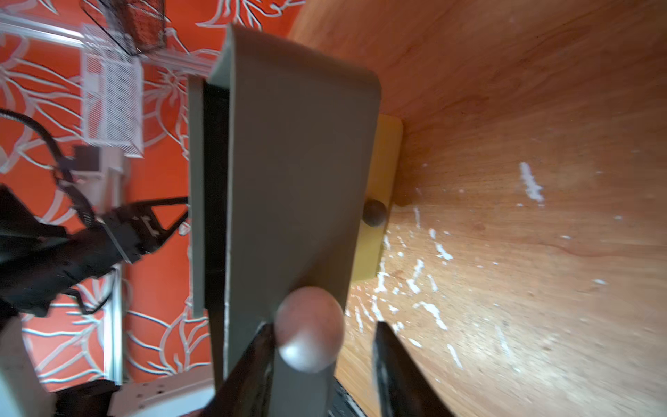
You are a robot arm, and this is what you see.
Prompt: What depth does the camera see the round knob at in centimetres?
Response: 8.3 centimeters

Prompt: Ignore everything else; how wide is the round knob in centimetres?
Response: 2.7 centimeters

